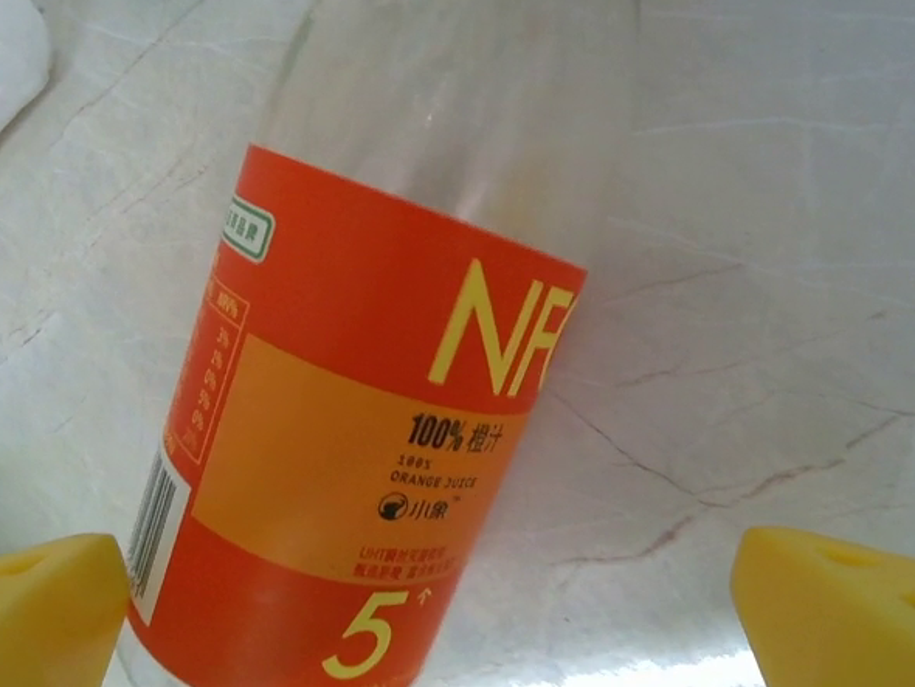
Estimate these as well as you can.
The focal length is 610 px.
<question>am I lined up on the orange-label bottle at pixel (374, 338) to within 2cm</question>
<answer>no</answer>
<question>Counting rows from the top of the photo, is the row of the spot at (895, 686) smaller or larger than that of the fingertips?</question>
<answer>larger</answer>
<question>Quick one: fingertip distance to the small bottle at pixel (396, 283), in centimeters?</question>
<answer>4.4</answer>
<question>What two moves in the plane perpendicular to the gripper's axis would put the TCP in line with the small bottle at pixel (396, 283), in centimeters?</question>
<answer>left: 0.4, up: 4.3</answer>
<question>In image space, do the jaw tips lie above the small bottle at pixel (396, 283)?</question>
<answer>no</answer>
